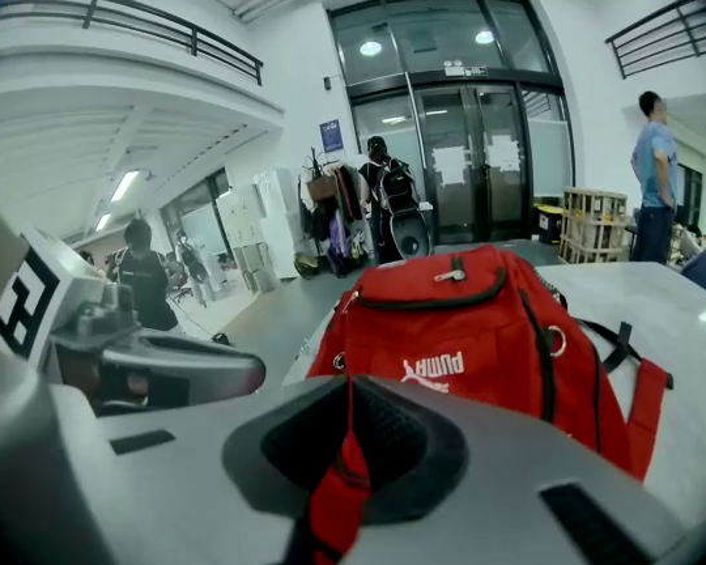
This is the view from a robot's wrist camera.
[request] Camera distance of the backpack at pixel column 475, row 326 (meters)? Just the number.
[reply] 0.2
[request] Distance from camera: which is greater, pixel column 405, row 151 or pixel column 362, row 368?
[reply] pixel column 405, row 151
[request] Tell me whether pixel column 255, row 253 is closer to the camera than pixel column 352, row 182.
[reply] No
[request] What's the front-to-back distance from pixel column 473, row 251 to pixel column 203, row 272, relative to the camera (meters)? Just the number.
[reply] 3.1
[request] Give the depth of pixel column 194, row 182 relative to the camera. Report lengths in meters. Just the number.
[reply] 3.3
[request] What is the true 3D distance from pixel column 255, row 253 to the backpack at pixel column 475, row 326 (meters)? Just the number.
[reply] 3.2
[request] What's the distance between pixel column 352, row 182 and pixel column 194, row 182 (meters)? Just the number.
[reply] 3.6
